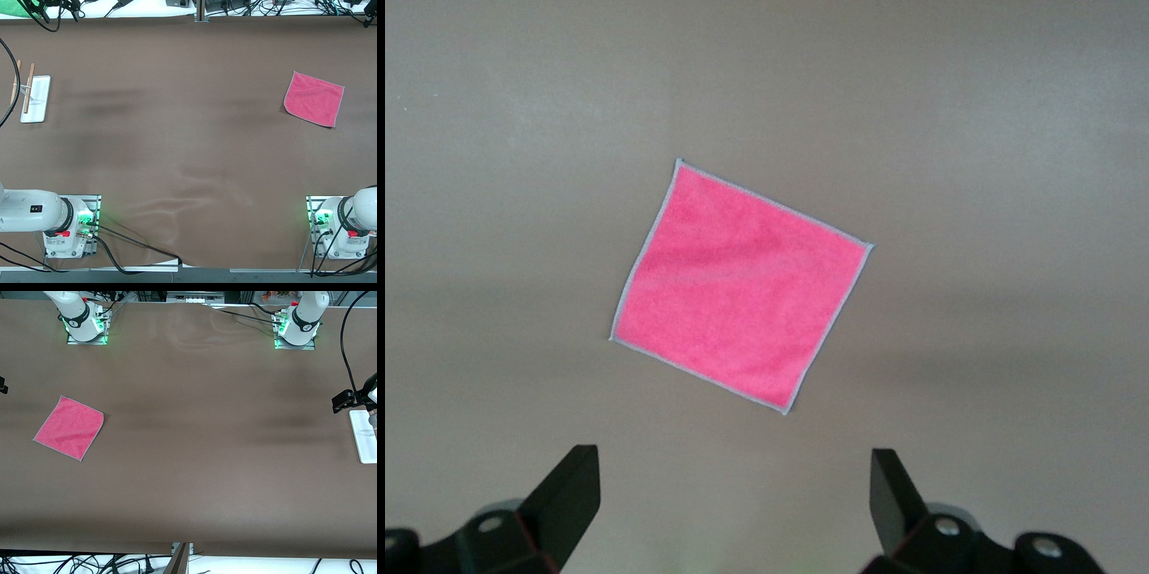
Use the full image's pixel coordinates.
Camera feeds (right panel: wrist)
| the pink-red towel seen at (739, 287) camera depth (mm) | 546 |
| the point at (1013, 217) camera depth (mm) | 523 |
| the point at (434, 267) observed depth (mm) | 548 |
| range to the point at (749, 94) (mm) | 499 |
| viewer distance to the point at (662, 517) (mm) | 618 |
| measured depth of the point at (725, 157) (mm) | 514 |
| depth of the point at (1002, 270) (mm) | 536 |
